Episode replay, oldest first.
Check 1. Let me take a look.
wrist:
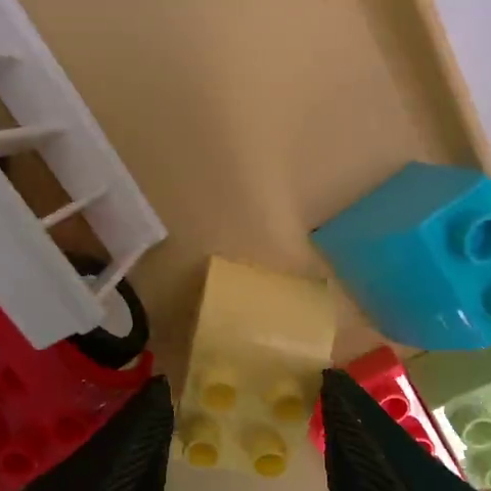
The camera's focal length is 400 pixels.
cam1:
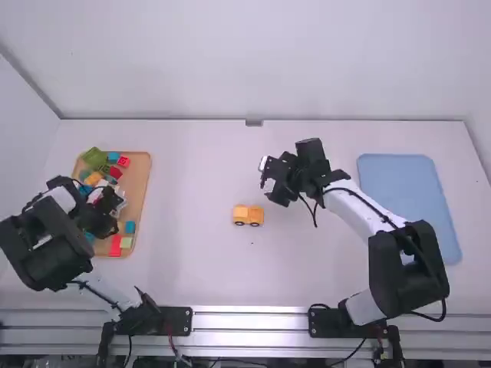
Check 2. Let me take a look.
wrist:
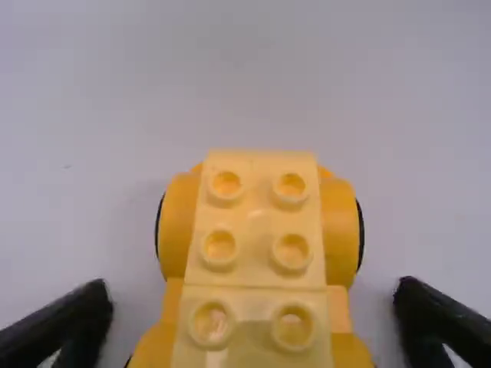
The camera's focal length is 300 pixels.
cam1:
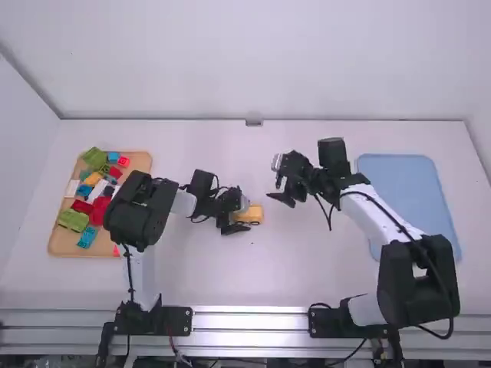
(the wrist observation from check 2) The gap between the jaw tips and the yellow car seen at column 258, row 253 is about thirty millimetres.
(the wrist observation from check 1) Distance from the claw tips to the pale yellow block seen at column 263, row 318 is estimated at twenty millimetres.
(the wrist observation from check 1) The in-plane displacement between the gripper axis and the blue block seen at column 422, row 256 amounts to thirty-three millimetres to the right and thirty-eight millimetres up.
